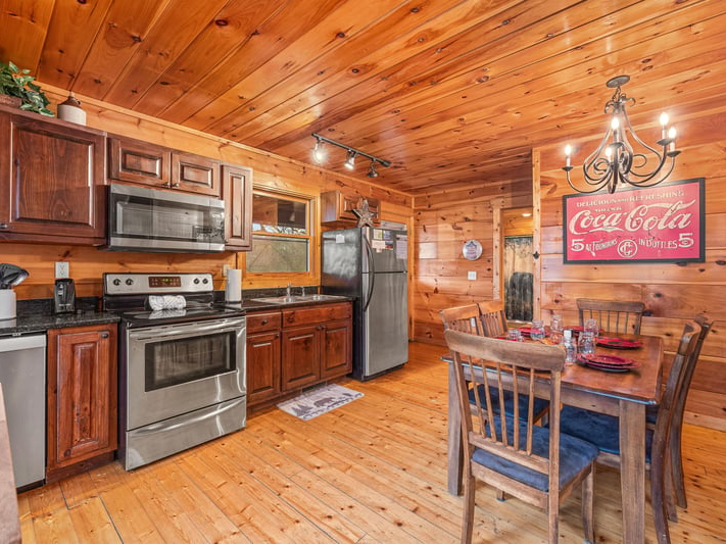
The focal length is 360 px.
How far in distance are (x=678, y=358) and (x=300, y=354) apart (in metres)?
2.72

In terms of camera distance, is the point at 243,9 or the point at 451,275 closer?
the point at 243,9

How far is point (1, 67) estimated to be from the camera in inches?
83.8

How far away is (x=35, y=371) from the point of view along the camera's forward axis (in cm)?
196

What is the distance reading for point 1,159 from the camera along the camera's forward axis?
2.09m

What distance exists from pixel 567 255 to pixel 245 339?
9.83 ft

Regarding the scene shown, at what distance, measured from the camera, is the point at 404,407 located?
3.17m

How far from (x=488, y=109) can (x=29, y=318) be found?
11.4ft

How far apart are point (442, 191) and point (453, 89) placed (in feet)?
10.0

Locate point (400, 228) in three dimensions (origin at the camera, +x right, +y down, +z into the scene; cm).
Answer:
(60, -69, 561)

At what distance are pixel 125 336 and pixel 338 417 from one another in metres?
1.66

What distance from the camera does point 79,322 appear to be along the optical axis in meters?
2.12

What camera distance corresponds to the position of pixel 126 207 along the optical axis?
2.49m

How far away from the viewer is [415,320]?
5889 mm

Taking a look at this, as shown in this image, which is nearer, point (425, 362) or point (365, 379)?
point (365, 379)

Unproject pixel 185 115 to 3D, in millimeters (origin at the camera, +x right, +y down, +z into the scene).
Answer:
(-1459, -1286, 2988)

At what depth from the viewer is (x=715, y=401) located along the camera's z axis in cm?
275

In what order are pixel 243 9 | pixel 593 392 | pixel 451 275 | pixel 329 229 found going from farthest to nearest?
pixel 451 275 → pixel 329 229 → pixel 243 9 → pixel 593 392

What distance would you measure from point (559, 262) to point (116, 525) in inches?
149

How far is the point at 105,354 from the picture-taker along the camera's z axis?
221 centimetres

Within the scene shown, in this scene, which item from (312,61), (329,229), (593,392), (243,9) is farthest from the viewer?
(329,229)

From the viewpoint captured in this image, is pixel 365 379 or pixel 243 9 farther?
pixel 365 379

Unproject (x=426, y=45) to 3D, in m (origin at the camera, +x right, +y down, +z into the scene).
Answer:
(0.36, -1.28, 2.03)
